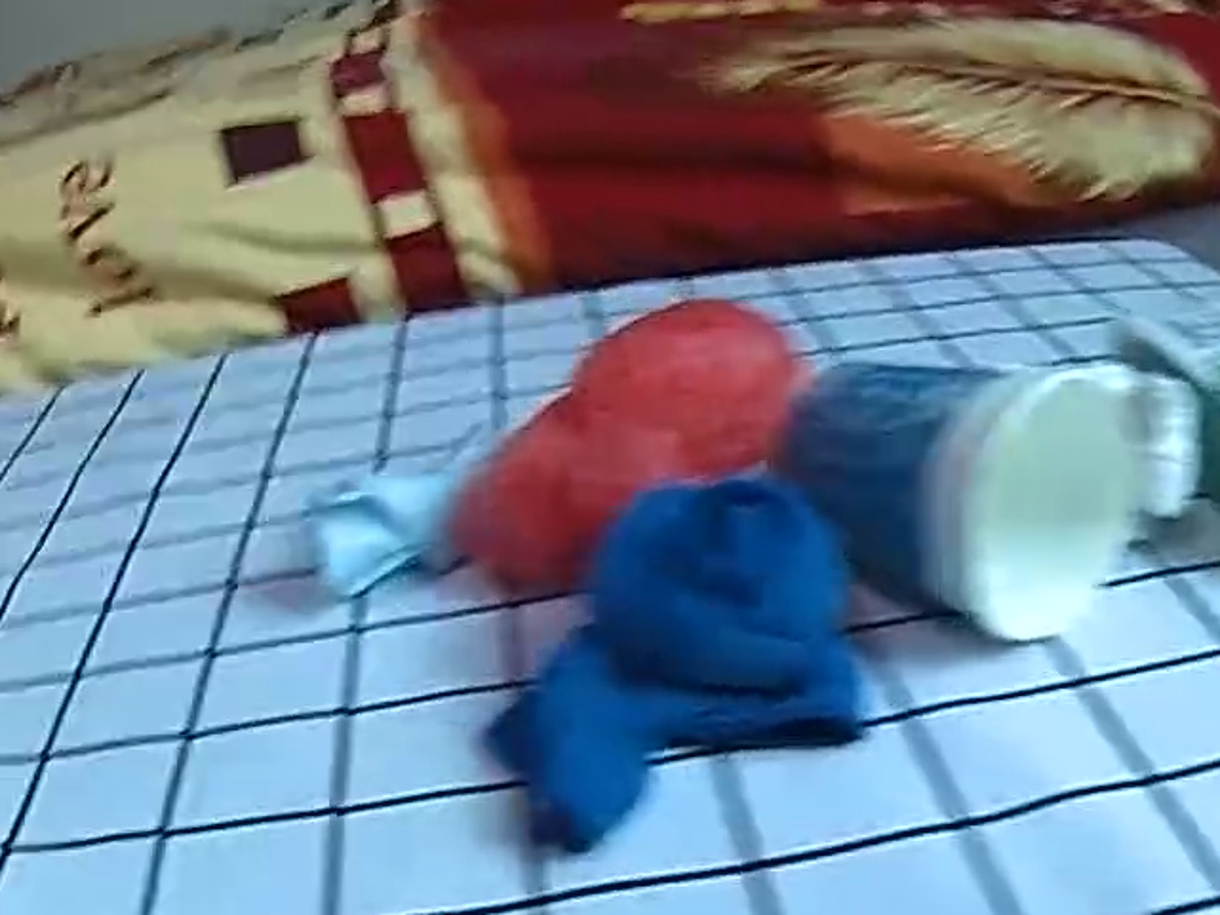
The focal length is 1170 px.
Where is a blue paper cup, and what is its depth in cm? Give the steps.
Location: (990, 497)
Opposite edges: (959, 612), (962, 367)
Size in pixels = √((962 − 959)² + (612 − 367)²) = 245 px
Actual size ≈ 6.1 cm
Depth = focal length × actual size / size in pixels = 1170 × 6.1 / 245 = 29.1 cm
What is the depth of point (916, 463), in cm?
28.1
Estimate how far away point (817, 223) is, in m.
0.581
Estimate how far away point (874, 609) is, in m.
0.319
